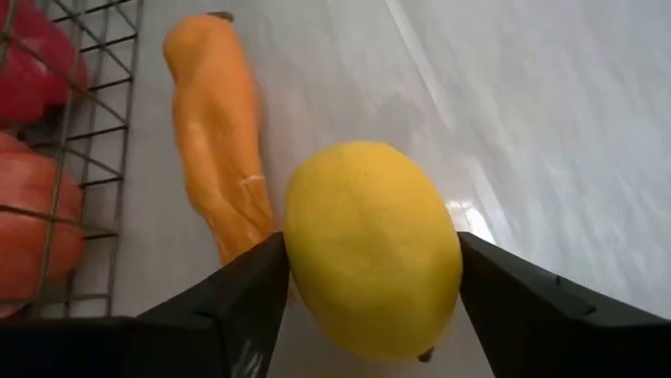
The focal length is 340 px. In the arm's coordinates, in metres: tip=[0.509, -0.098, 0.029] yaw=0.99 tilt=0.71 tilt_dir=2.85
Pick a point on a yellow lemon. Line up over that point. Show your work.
Yellow lemon: at (373, 247)
Where the gripper would land: (371, 248)
Error right in the image ≈ 0.004 m
Error up in the image ≈ -0.003 m
Image right, in the arm's axes = (cos(yaw), sin(yaw)) = (cos(0.99), sin(0.99)) = (0.549, 0.836)
Image up, in the arm's axes = (-sin(yaw), cos(yaw)) = (-0.836, 0.549)
Move = error right × image right + error up × image up = 0.004 × (0.549, 0.836) + (-0.003) × (-0.836, 0.549) = (0.005, 0.002) m
Goal = tip + move = (0.509, -0.098) + (0.005, 0.002) = (0.514, -0.096) m
Length of the move = √(0.005² + 0.002²) = 0.005 m
Lined up to begin with (within 0.02 m)? 0.005 < 0.02, so yes
